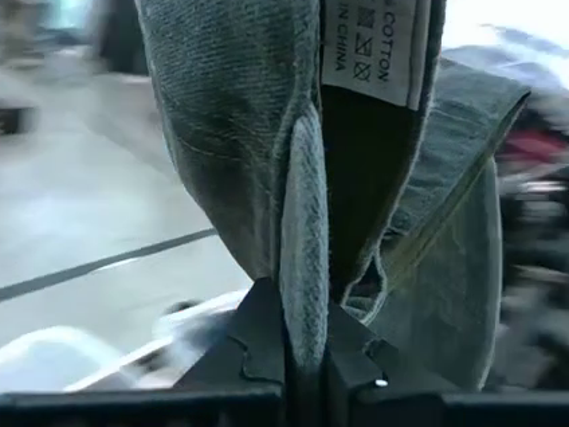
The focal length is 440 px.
Q1. Give the 3D distance separating the surface at (x=297, y=104) and the surface at (x=277, y=3).
A1. They're about 0.021 meters apart.

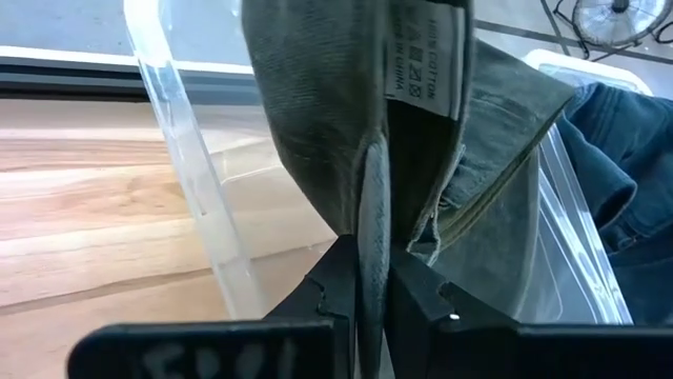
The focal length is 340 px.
Q2. Give the 3D distance separating the surface at (x=236, y=112) and the surface at (x=49, y=186).
A2. They're about 0.148 meters apart.

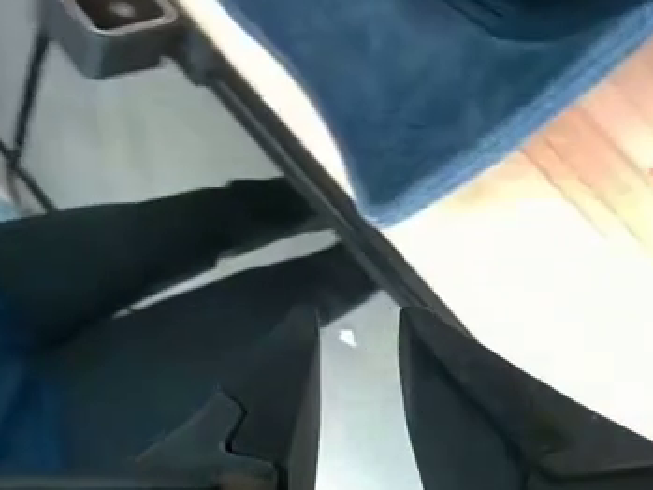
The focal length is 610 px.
Q3. Give the 3D distance separating the surface at (x=302, y=49) and the surface at (x=350, y=75).
A3. They're about 0.023 meters apart.

